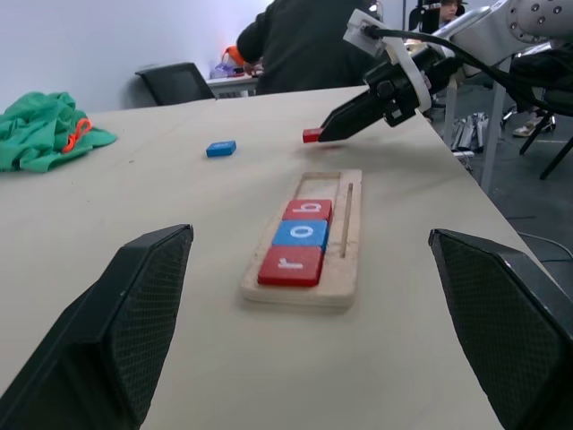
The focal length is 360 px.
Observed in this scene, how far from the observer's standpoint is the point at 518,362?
6.4 cm

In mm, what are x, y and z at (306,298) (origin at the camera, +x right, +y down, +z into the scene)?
(10, 40, 173)

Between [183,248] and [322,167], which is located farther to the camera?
[322,167]

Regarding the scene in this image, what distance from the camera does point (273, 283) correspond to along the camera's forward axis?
0.180 meters

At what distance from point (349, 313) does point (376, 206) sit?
0.118 m

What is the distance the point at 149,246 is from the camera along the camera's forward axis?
0.073m

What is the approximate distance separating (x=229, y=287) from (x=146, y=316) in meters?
0.134

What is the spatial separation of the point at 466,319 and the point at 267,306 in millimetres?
116

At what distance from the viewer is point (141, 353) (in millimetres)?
67

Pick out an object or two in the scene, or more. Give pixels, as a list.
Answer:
- person (310,44)

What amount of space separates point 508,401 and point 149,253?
77 mm

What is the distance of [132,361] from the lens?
0.064m

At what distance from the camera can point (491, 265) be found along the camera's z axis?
7.3 centimetres

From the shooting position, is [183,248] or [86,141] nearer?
[183,248]

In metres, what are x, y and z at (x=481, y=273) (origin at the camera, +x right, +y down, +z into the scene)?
(0.043, 0.012, 0.076)

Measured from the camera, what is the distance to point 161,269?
0.077 m

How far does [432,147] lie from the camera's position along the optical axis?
1.203ft

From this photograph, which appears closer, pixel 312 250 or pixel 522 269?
pixel 522 269
